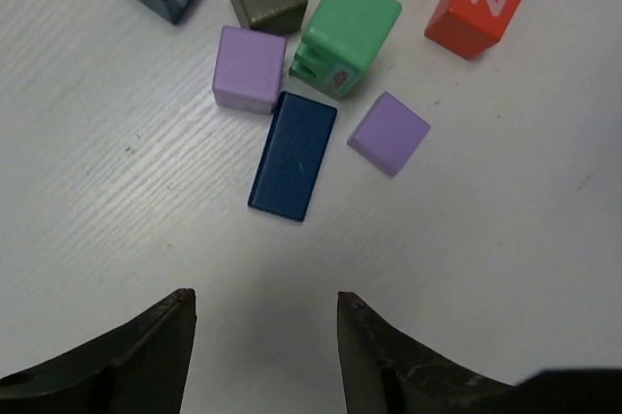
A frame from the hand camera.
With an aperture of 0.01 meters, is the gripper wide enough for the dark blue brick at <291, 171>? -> no
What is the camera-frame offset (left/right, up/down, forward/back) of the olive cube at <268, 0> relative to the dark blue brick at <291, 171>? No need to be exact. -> left: 0.01 meters; up: 0.07 meters; back: 0.02 meters
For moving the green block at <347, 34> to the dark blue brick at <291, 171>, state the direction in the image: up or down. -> down
